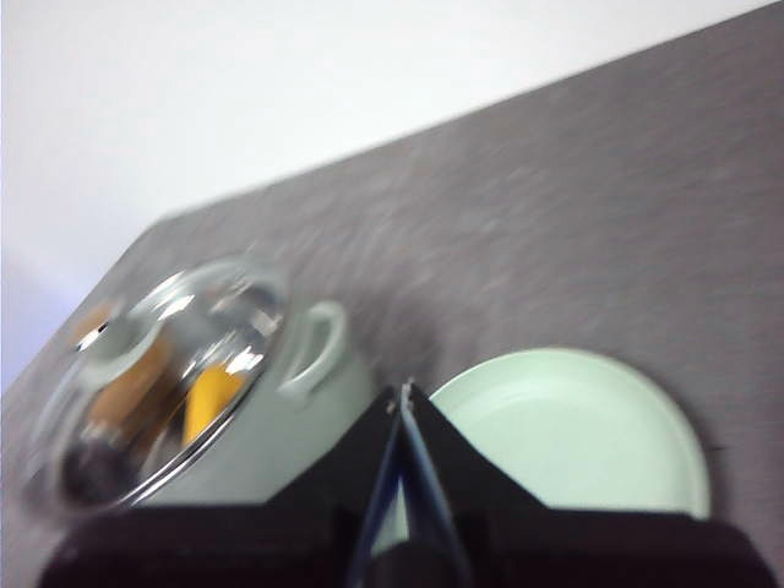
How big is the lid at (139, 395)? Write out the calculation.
Actual span ≈ 22.0 cm
Edges: (63, 514), (228, 258)
Span in the image = √((228 − 63)² + (514 − 258)²) = 305 px
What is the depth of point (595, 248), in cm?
47.2
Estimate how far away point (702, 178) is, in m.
0.464
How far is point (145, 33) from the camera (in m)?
0.840
